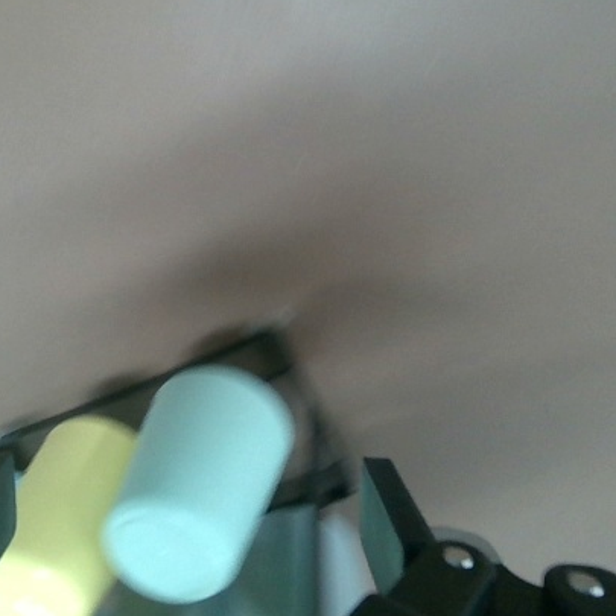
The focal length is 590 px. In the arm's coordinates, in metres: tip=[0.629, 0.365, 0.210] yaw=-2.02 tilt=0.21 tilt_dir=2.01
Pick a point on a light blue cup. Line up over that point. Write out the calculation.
Light blue cup: pixel (203, 482)
Going straight down, the gripper lands at: (255, 259)
Offset right in the image ≈ -0.010 m
Offset up in the image ≈ -0.059 m
Image right, in the arm's axes = (cos(yaw), sin(yaw)) = (cos(-2.02), sin(-2.02)) = (-0.434, -0.901)
Image up, in the arm's axes = (-sin(yaw), cos(yaw)) = (0.901, -0.434)
Move = offset right × image right + offset up × image up = -0.010 × (-0.434, -0.901) + (-0.059) × (0.901, -0.434) = (-0.049, 0.035) m
Goal = tip + move = (0.629, 0.365) + (-0.049, 0.035) = (0.580, 0.400) m
Length of the move = √((-0.049)² + 0.035²) = 0.060 m
Lined up to begin with (within 0.02 m)? 0.060 ≥ 0.02, so no
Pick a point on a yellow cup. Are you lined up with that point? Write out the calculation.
Yellow cup: pixel (52, 511)
Going straight down, the gripper lands at: (255, 259)
Offset right in the image ≈ -0.083 m
Offset up in the image ≈ -0.086 m
Image right, in the arm's axes = (cos(yaw), sin(yaw)) = (cos(-2.02), sin(-2.02)) = (-0.434, -0.901)
Image up, in the arm's axes = (-sin(yaw), cos(yaw)) = (0.901, -0.434)
Move = offset right × image right + offset up × image up = -0.083 × (-0.434, -0.901) + (-0.086) × (0.901, -0.434) = (-0.041, 0.112) m
Goal = tip + move = (0.629, 0.365) + (-0.041, 0.112) = (0.588, 0.477) m
Length of the move = √((-0.041)² + 0.112²) = 0.119 m
Lined up (within 0.02 m)? 0.119 ≥ 0.02, so no
